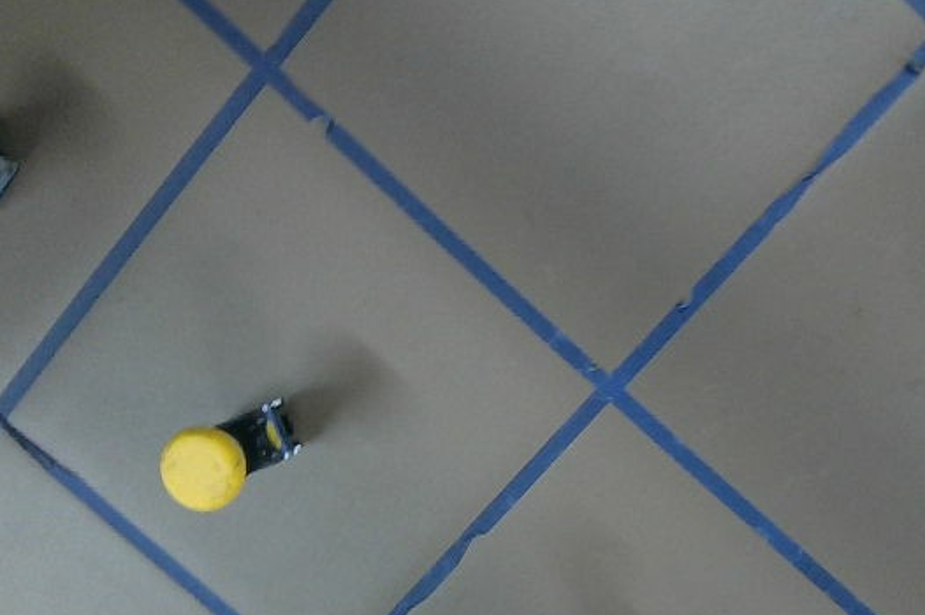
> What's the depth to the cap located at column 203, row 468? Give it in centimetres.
36.7
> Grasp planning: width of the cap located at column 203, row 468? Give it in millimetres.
38
